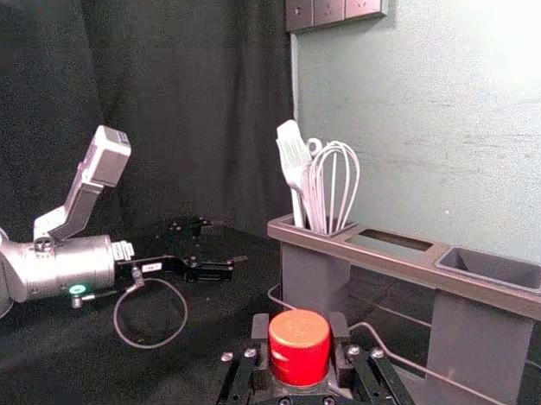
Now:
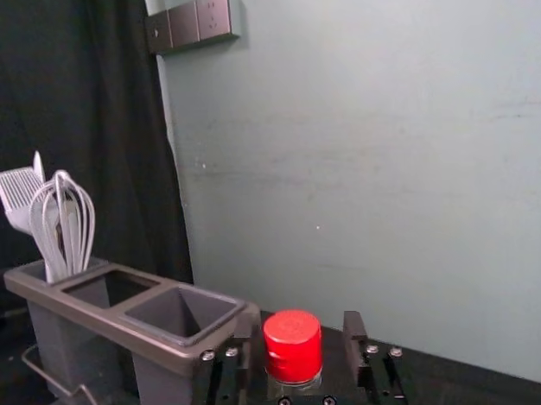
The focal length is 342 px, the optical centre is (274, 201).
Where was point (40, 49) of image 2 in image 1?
[197, 27]
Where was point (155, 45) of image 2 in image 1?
[293, 23]
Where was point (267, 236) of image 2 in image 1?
[388, 216]
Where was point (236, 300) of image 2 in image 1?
[534, 263]
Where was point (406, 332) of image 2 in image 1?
hidden
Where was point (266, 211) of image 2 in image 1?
[390, 191]
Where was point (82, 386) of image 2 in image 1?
[364, 323]
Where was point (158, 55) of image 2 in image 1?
[292, 34]
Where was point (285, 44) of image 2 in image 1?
[438, 24]
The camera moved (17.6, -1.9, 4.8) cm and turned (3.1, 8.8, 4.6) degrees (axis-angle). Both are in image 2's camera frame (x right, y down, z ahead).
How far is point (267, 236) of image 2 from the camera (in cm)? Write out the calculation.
In image 1: (388, 216)
Lens distortion: small
With the camera's turn undone = (388, 216) rotated by (-3.1, -8.8, -4.6) degrees = (334, 227)
Parallax in x = 334 − 267 = 67 px
Pixels from centre = 334 − 274 = 60 px
Depth = (focal length × move right − pixels from centre × move ahead) / parallax = (342 × 17.6 − 60 × 4.8) / 67 = (6019.2 − 288) / 67 = 5731.2 / 67 = 85.5 cm
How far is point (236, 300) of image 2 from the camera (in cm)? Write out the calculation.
In image 1: (534, 263)
Lens distortion: small
With the camera's turn undone = (534, 263) rotated by (-3.1, -8.8, -4.6) degrees = (465, 258)
Parallax in x = 465 − 236 = 229 px
Pixels from centre = 465 − 274 = 191 px
Depth = (focal length × move right − pixels from centre × move ahead) / parallax = (342 × 17.6 − 191 × 4.8) / 229 = (6019.2 − 916.8) / 229 = 5102.4 / 229 = 22.3 cm
